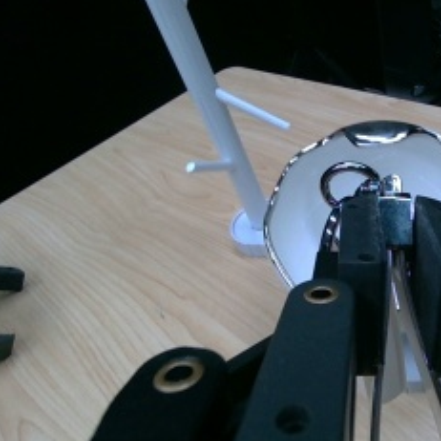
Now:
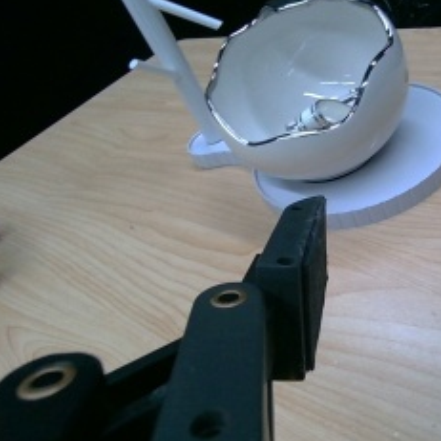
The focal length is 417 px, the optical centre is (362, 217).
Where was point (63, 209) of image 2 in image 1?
[94, 267]
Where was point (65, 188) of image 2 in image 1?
[99, 237]
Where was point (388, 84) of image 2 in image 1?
out of view
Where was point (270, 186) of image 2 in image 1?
hidden
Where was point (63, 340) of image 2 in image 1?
out of view
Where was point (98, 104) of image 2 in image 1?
[142, 131]
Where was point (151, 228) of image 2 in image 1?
[182, 323]
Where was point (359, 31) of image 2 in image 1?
out of view
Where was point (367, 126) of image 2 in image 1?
hidden
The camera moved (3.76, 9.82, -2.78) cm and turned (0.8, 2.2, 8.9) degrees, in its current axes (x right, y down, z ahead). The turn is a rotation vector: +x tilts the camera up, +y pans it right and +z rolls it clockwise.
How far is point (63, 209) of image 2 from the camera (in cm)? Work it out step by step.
Same point in image 1: (94, 267)
Lens distortion: small
Corrected for the turn = (94, 267) rotated by (-0.8, -2.2, -8.9) degrees = (82, 318)
Disparity in y = 318 - 209 = 109 px
Pixels from centre = 318 - 217 = 101 px
Depth = (focal length · move down - pixels from centre · move ahead) / disparity = (417 · 9.82 - 101 · (-2.78)) / 109 = (4094.94 - (-280.78)) / 109 = 4375.72 / 109 = 40.1 cm
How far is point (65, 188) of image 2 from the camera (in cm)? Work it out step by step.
Same point in image 1: (99, 237)
Lens distortion: small
Corrected for the turn = (99, 237) rotated by (-0.8, -2.2, -8.9) degrees = (83, 286)
Disparity in y = 286 - 188 = 98 px
Pixels from centre = 286 - 217 = 69 px
Depth = (focal length · move down - pixels from centre · move ahead) / disparity = (417 · 9.82 - 69 · (-2.78)) / 98 = (4094.94 - (-191.82)) / 98 = 4286.76 / 98 = 43.7 cm
